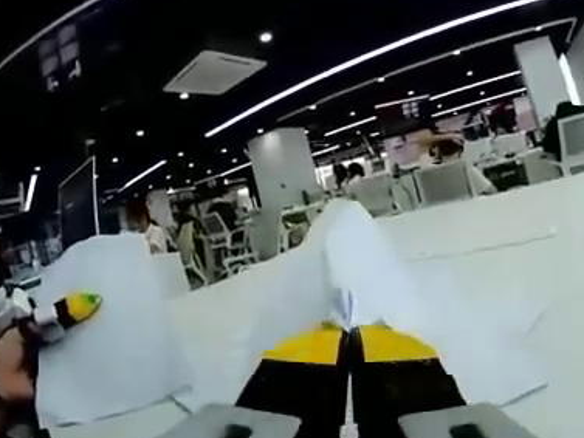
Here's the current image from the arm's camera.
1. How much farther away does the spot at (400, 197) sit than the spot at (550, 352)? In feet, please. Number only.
11.8
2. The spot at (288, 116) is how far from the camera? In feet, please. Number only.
18.3
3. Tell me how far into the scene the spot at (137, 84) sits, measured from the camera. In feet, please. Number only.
12.2
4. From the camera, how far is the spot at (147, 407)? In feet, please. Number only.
0.9
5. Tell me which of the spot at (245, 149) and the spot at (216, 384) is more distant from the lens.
spot at (245, 149)
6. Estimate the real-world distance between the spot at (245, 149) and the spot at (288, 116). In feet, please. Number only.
3.1
